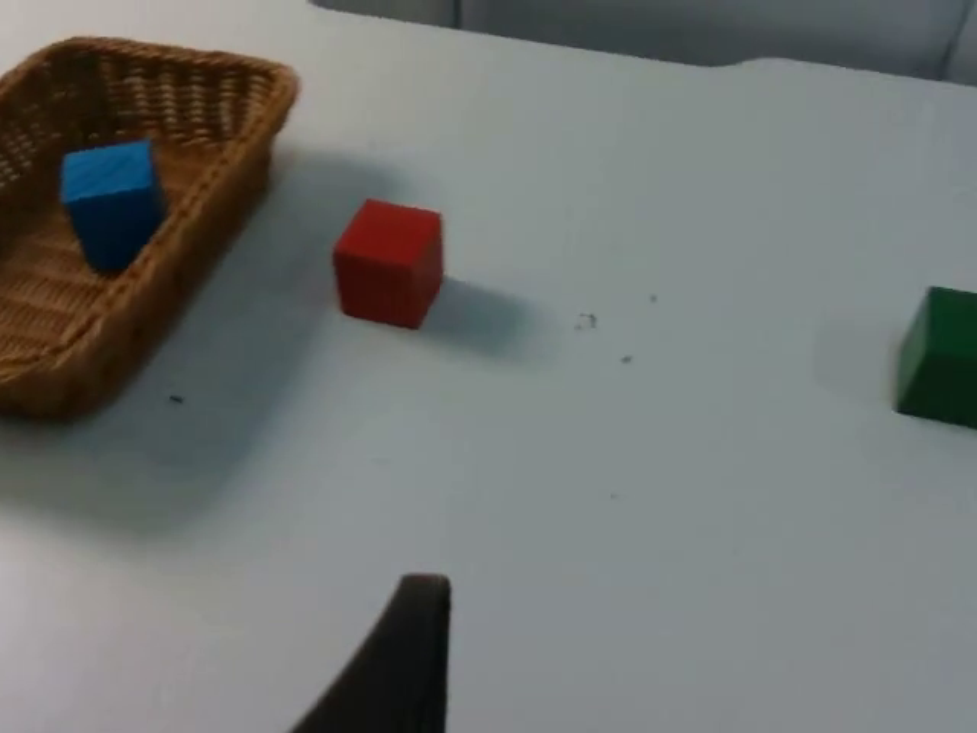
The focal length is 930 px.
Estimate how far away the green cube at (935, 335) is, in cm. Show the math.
Physical size ≈ 7.0 cm
Edges: (935, 286), (935, 420)
Apparent size = 420 − 286 = 134 px
Depth = focal length × physical size ÷ apparent size = 930 × 7.0 ÷ 134 = 48.6 cm
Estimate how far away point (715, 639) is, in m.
0.416
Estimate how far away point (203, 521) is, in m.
0.465
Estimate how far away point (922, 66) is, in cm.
74.8
